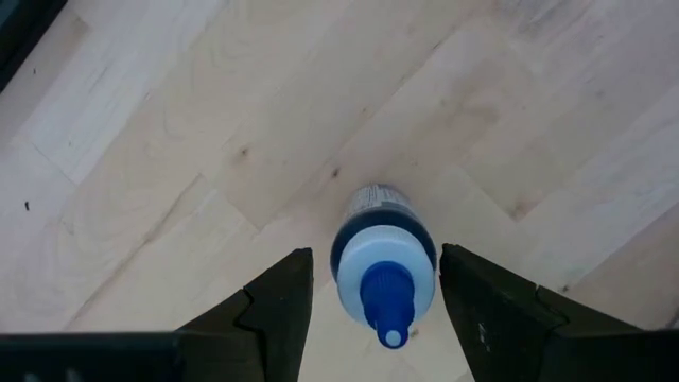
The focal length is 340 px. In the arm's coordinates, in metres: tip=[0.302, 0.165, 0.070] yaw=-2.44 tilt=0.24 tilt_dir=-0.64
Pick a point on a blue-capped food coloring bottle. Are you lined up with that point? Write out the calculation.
Blue-capped food coloring bottle: pixel (383, 271)
Going straight down, the gripper lands at: (374, 254)
Gap right in the image ≈ 0.002 m
Gap up in the image ≈ 0.001 m
Image right, in the arm's axes = (cos(yaw), sin(yaw)) = (cos(-2.44), sin(-2.44)) = (-0.764, -0.645)
Image up, in the arm's axes = (-sin(yaw), cos(yaw)) = (0.645, -0.764)
Move = gap right × image right + gap up × image up = 0.002 × (-0.764, -0.645) + 0.001 × (0.645, -0.764) = (-0.001, -0.002) m
New position = tip + move = (0.302, 0.165) + (-0.001, -0.002) = (0.301, 0.163) m
Distance to move = √((-0.001)² + (-0.002)²) = 0.002 m
Lined up (within 0.02 m)? 0.002 < 0.02, so yes
